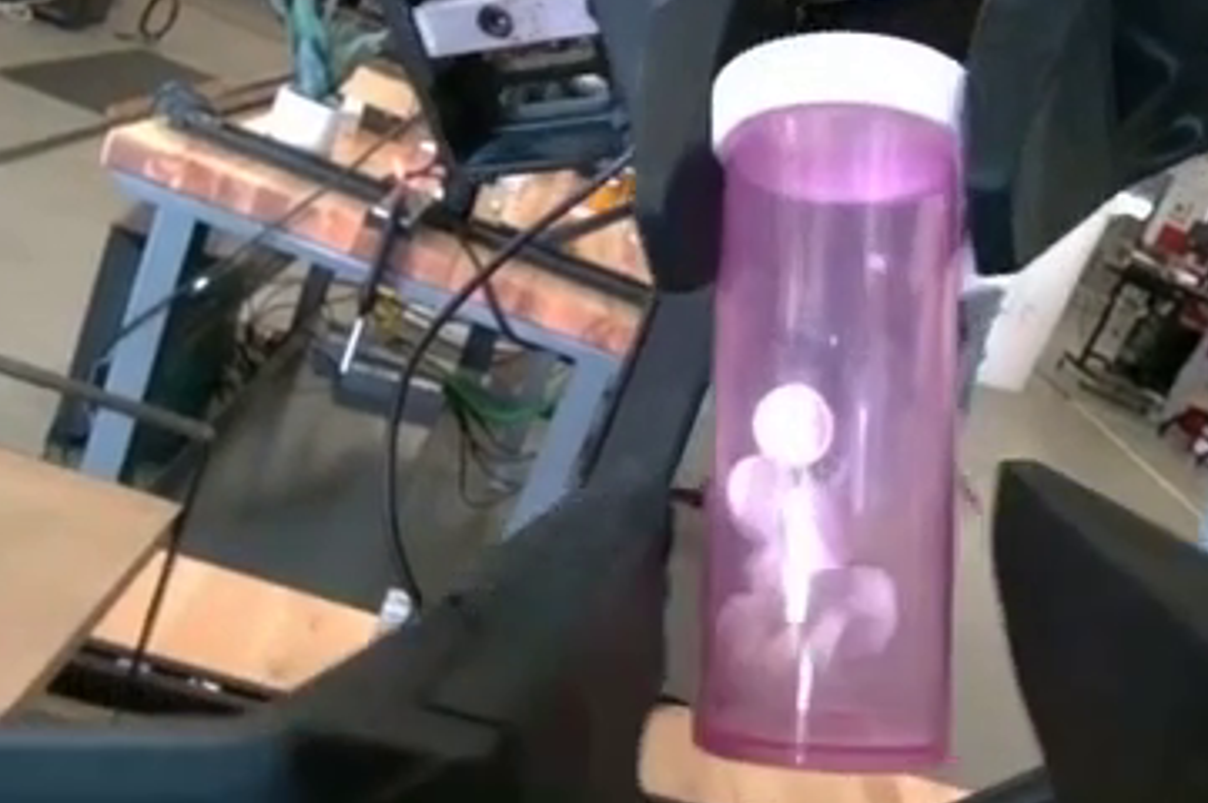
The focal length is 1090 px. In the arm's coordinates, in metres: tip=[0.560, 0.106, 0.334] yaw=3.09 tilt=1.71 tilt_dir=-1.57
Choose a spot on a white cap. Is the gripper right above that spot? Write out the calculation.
White cap: at (838, 78)
Spot straight below the gripper: (849, 512)
Gap right in the image ≈ -0.016 m
Gap up in the image ≈ 0.017 m
Image right, in the arm's axes = (cos(yaw), sin(yaw)) = (cos(3.09), sin(3.09)) = (-0.999, 0.052)
Image up, in the arm's axes = (-sin(yaw), cos(yaw)) = (-0.052, -0.999)
Move = gap right × image right + gap up × image up = -0.016 × (-0.999, 0.052) + 0.017 × (-0.052, -0.999) = (0.015, -0.018) m
Target = tip + move = (0.560, 0.106) + (0.015, -0.018) = (0.575, 0.088) m
Length of the move = √(0.015² + (-0.018)²) = 0.023 m
Lined up (within 0.02 m)? 0.023 ≥ 0.02, so no
